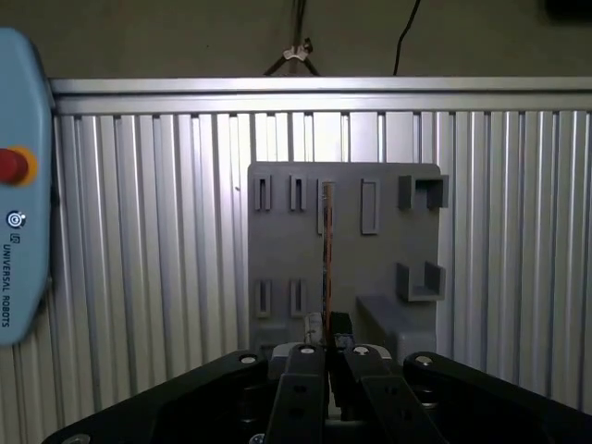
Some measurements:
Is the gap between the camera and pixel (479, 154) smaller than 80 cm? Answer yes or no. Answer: Yes.
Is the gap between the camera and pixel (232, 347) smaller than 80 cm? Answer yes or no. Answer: Yes.
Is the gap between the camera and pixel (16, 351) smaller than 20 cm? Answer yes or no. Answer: No.
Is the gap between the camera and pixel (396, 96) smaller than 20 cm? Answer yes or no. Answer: No.
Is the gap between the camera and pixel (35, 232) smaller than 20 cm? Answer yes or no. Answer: No.
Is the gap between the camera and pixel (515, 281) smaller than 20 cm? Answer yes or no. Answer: No.
